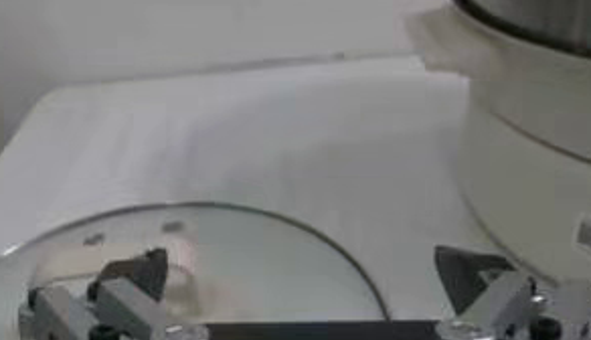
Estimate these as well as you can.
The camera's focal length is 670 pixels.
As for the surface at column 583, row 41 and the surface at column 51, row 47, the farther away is the surface at column 51, row 47.
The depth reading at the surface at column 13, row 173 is 56 cm.
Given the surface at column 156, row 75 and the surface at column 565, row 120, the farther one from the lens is the surface at column 156, row 75.
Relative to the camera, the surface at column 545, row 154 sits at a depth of 35 cm.
